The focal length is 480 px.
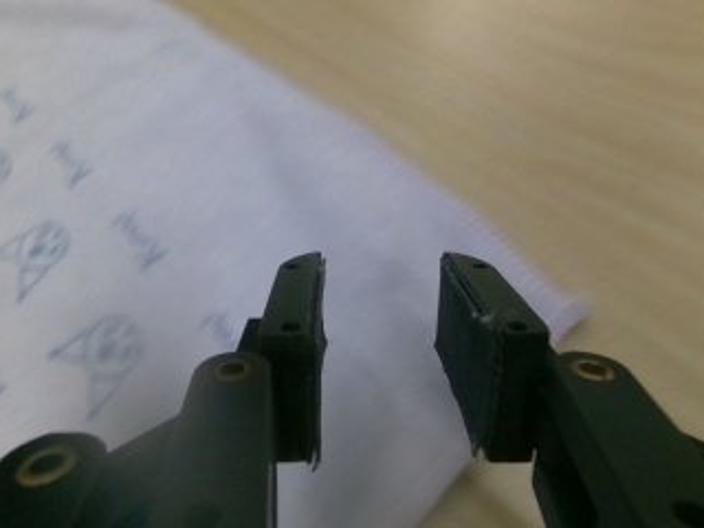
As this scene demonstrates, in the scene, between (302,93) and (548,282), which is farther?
(302,93)

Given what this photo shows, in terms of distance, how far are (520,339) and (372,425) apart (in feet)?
0.206

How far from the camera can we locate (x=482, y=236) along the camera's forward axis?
14.6 cm

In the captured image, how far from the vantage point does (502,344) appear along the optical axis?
74mm

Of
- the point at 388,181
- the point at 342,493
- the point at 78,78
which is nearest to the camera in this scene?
the point at 342,493

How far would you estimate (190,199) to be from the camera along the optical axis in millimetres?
171

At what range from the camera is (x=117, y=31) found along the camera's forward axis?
22.4 cm

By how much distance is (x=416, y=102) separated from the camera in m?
0.175

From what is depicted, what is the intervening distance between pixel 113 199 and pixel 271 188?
6.2cm

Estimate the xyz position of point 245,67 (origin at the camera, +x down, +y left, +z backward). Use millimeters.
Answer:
(-82, 45, -198)

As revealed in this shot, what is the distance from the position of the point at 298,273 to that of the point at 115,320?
9.1cm

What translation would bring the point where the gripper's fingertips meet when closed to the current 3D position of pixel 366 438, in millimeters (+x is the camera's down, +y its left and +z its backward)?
(37, 2, -11)

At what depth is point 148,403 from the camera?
126 millimetres

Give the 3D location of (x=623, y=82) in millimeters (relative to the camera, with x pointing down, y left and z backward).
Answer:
(-62, -93, -165)

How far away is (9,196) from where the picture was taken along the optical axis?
186 millimetres

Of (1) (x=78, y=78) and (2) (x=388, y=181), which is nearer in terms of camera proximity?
(2) (x=388, y=181)

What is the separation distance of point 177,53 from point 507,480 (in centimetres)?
20.8

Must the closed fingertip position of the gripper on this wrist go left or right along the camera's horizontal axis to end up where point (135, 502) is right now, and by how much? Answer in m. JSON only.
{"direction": "left", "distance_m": 0.031}

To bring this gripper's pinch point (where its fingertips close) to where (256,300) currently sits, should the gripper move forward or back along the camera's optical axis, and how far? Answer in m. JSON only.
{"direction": "forward", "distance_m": 0.029}

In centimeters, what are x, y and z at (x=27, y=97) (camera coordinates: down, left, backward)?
(-7.6, 14.8, -21.2)

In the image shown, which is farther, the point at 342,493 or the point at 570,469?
the point at 342,493

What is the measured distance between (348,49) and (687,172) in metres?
0.128

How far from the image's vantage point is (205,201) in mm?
170

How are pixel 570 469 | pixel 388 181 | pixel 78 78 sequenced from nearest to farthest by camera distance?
pixel 570 469
pixel 388 181
pixel 78 78

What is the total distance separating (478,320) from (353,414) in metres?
0.059

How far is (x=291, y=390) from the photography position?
0.075m

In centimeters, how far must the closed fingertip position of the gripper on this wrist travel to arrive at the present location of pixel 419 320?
2.7
